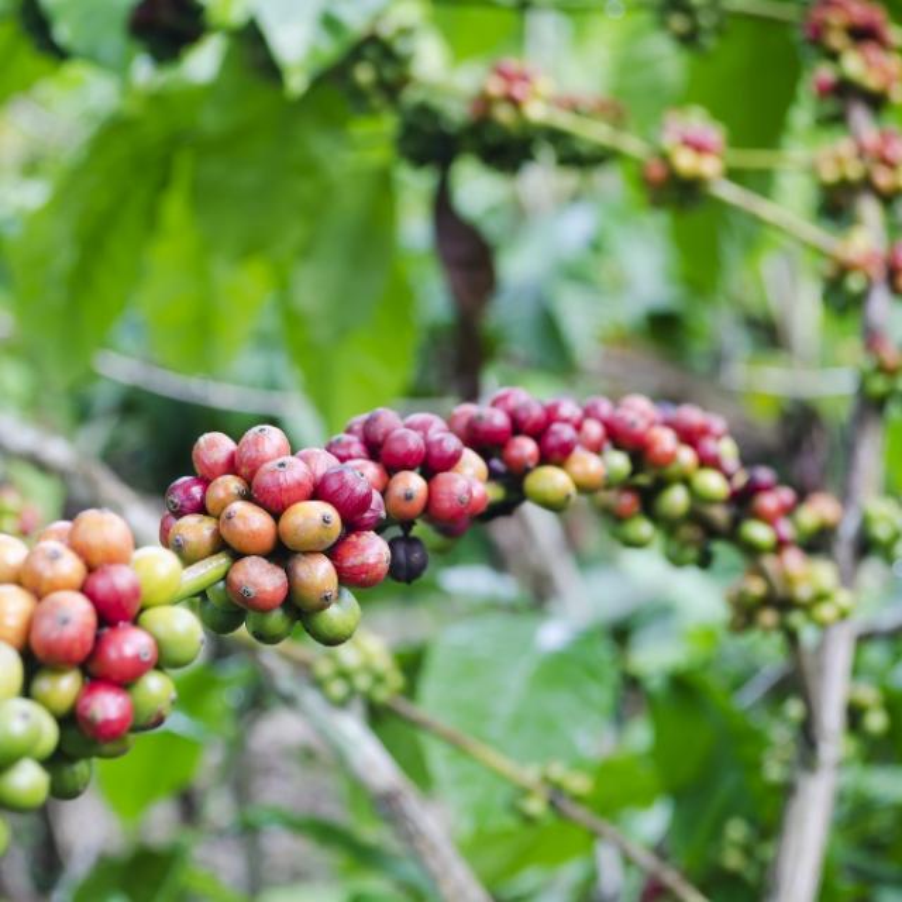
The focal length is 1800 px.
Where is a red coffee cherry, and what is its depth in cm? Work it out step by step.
Pixel: (123, 654)
Opposite edges: (88, 670), (154, 641)
Span in pixels = √((154 − 88)² + (670 − 641)²) = 72 px
True span ≈ 1.5 cm
Distance = focal length × true span ÷ span in pixels = 1800 × 1.5 ÷ 72 = 37.5 cm
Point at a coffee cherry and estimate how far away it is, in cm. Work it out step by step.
Pixel: (62, 629)
Opposite edges: (51, 665), (75, 592)
Span in pixels = √((75 − 51)² + (665 − 592)²) = 77 px
True span ≈ 1.6 cm
Distance = focal length × true span ÷ span in pixels = 1800 × 1.6 ÷ 77 = 37.4 cm
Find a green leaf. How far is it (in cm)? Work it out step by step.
Pixel: (515, 703)
Opposite edges: (441, 797), (568, 633)
Span in pixels = √((568 − 441)² + (797 − 633)²) = 207 px
True span ≈ 8.9 cm
Distance = focal length × true span ÷ span in pixels = 1800 × 8.9 ÷ 207 = 77.4 cm
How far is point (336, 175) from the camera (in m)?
0.82
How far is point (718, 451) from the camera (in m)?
0.54
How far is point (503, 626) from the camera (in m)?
0.82
